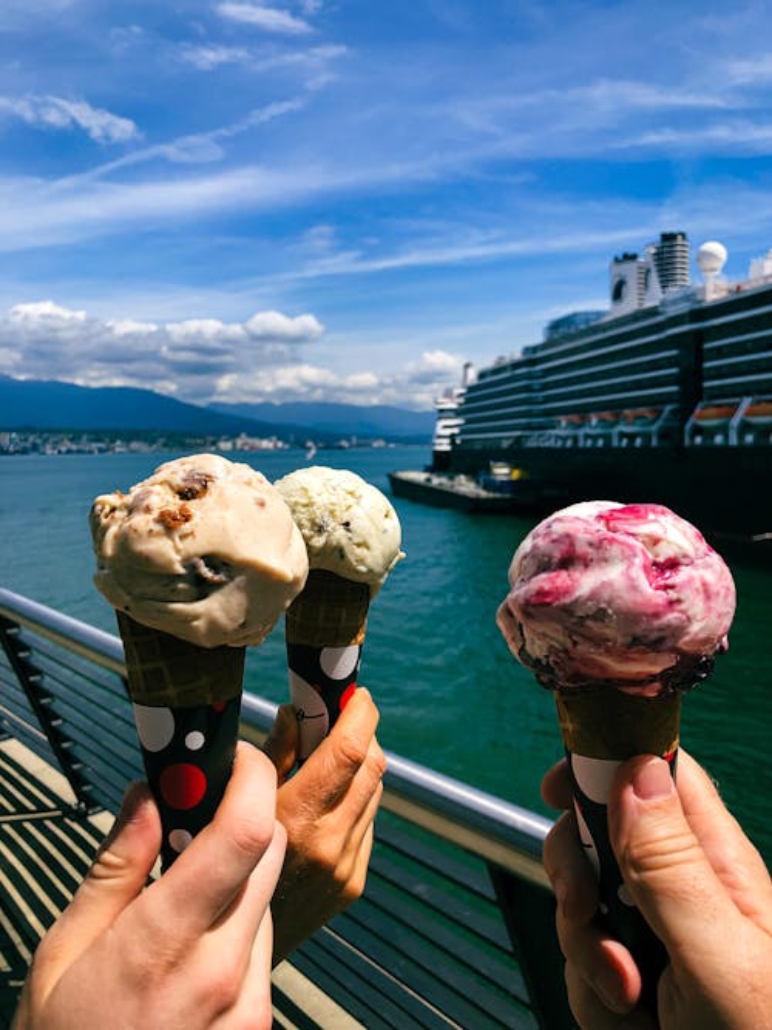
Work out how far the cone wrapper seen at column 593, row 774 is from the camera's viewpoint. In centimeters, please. 34.3cm
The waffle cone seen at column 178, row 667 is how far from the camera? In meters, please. 0.334m
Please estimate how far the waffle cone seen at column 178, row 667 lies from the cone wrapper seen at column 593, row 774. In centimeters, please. 14.5cm
